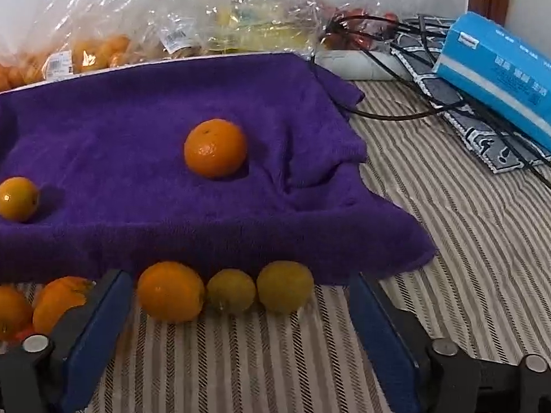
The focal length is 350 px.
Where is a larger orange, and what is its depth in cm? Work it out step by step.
Position in the image: (216, 146)
Opposite edges: (183, 149), (247, 149)
Size in pixels = 247 − 183 = 64 px
Physical size ≈ 4.4 cm
Depth = focal length × physical size / size in pixels = 350 × 4.4 / 64 = 24.1 cm
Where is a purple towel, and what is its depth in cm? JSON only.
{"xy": [142, 161], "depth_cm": 26.2}
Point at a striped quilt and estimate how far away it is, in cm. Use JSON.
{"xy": [486, 251], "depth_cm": 17.9}
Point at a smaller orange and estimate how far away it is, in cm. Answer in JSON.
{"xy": [17, 199], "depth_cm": 20.8}
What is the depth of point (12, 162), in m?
0.279
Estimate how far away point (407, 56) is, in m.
0.310
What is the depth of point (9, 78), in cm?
40.4
